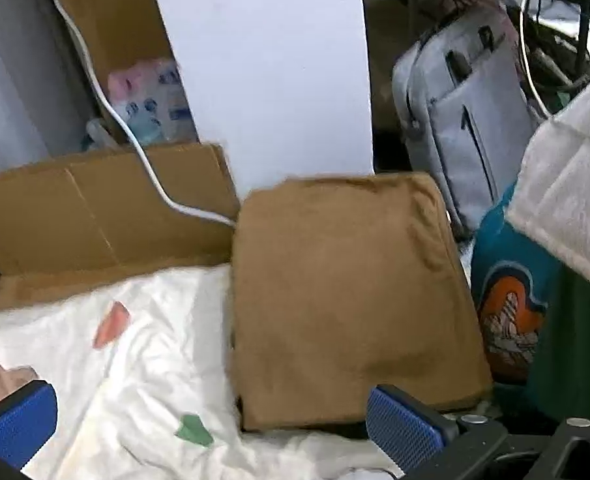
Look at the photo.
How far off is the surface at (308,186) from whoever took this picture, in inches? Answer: 26 inches
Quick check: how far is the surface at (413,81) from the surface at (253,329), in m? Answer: 0.40 meters
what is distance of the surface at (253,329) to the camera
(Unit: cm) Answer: 54 centimeters
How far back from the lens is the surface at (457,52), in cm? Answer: 68 centimeters
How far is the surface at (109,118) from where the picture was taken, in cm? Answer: 92 centimeters
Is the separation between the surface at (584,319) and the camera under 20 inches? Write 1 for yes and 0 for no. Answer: 1
